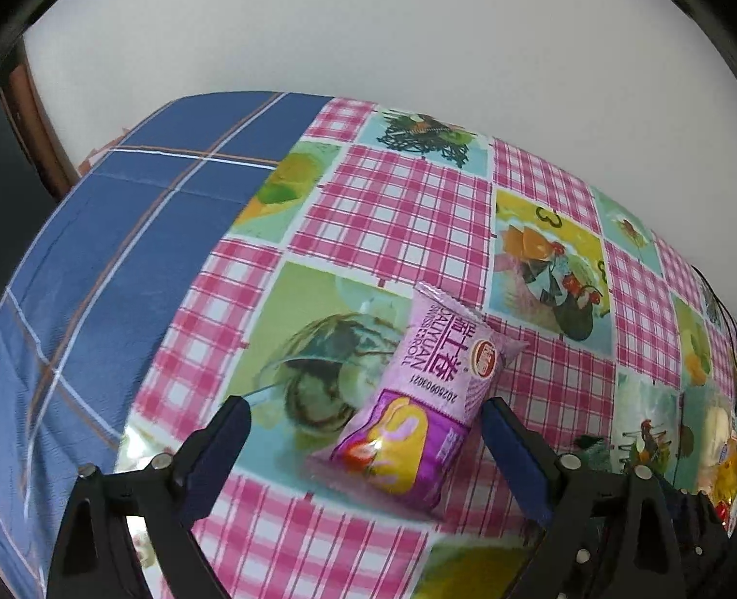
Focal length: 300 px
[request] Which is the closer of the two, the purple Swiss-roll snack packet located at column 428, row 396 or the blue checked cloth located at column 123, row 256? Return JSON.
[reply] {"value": "purple Swiss-roll snack packet"}
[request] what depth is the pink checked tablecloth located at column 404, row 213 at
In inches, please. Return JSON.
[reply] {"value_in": 7.7}
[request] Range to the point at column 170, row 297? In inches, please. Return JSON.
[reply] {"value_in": 6.1}
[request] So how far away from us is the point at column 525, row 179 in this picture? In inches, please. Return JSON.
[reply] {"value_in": 9.1}
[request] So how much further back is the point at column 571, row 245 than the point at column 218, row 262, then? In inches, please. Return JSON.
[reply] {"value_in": 1.3}
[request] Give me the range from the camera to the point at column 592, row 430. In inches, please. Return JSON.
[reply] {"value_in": 5.4}
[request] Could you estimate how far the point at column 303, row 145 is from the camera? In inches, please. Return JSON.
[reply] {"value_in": 9.1}
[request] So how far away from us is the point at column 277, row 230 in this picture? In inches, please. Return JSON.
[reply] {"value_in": 7.2}
